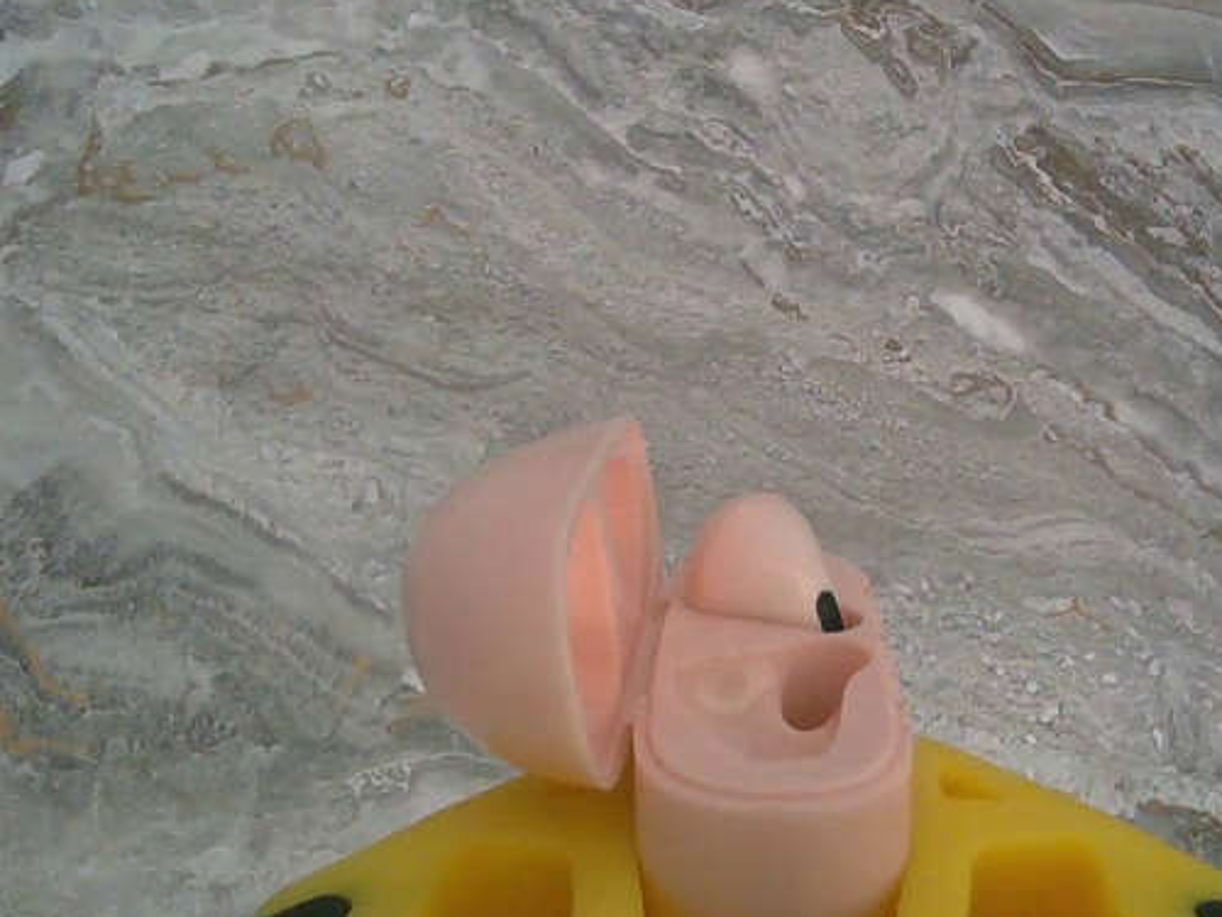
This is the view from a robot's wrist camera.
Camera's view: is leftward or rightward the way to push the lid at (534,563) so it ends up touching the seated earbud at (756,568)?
rightward
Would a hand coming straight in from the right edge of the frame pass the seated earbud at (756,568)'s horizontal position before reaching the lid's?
yes
